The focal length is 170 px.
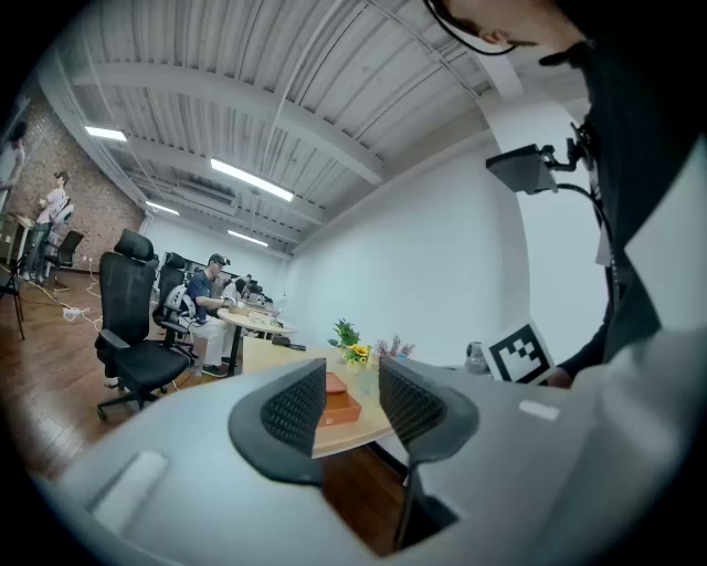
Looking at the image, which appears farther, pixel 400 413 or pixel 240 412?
pixel 400 413

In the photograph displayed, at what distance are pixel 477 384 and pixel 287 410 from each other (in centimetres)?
9.5

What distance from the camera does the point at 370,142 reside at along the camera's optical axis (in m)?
1.867

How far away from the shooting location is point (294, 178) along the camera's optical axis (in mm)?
2774

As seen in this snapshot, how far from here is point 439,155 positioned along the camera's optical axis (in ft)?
4.757

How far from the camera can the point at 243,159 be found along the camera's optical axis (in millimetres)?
2378

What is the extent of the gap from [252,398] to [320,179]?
3.274 meters

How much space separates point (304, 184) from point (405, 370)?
3.543 meters

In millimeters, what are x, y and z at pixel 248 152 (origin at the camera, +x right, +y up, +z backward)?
(-1845, 2244, -2194)

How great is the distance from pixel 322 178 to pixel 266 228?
2.767 metres

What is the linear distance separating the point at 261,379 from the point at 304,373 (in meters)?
0.026

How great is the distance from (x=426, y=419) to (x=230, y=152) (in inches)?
152.21

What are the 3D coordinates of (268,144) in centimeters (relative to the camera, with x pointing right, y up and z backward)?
(-134.1, 216.0, -204.0)

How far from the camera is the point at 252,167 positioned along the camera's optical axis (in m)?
2.580

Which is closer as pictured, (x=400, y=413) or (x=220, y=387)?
(x=220, y=387)

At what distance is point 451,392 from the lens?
0.060 m

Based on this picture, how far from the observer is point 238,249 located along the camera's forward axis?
4974 millimetres

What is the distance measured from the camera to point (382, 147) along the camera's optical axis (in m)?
1.906

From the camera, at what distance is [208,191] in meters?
3.128

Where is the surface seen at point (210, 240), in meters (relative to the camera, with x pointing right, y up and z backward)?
(-4.901, 1.359, -4.600)
